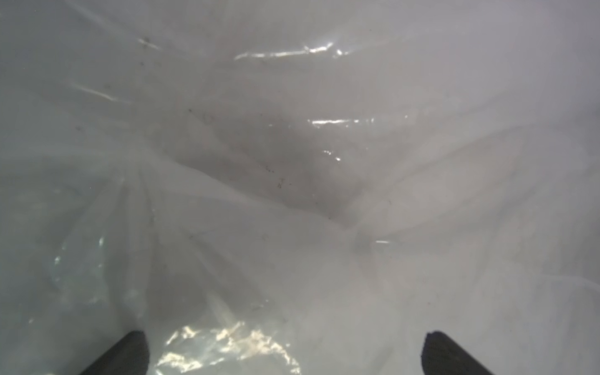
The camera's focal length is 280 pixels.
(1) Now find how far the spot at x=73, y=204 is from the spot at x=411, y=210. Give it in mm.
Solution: Best guess: 141 millimetres.
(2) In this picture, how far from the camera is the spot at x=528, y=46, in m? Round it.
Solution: Maybe 0.17 metres.
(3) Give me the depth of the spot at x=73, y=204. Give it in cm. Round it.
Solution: That's 9 centimetres.
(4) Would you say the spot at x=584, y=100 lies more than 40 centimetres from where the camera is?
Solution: No.
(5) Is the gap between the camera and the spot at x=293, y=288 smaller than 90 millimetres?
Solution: No.
